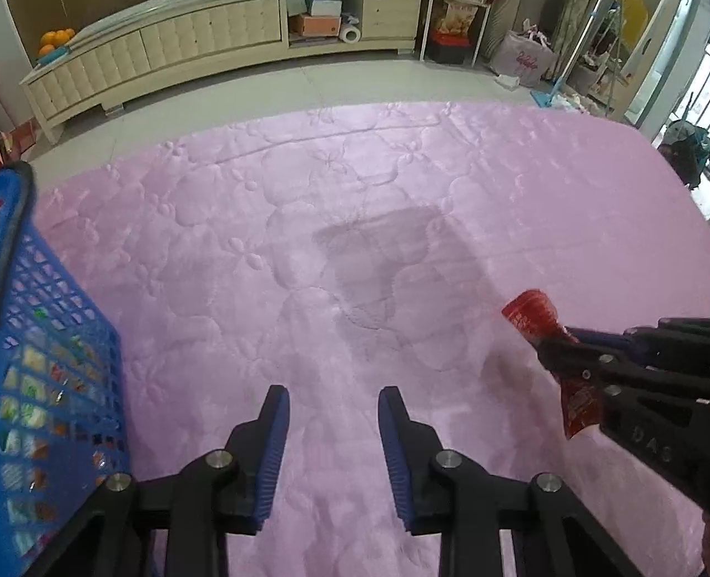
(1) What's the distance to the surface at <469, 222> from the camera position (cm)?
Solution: The depth is 24.0 centimetres.
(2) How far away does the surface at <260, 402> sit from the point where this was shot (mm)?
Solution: I'd say 167 millimetres.
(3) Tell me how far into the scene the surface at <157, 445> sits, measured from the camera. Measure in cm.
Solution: Estimated at 14.8 centimetres.
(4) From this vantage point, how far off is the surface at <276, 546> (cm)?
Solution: Somewhere near 13.0 centimetres.
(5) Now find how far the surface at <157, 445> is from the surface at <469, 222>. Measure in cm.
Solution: Close to 25.1 centimetres.
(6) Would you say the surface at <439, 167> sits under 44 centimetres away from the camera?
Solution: yes
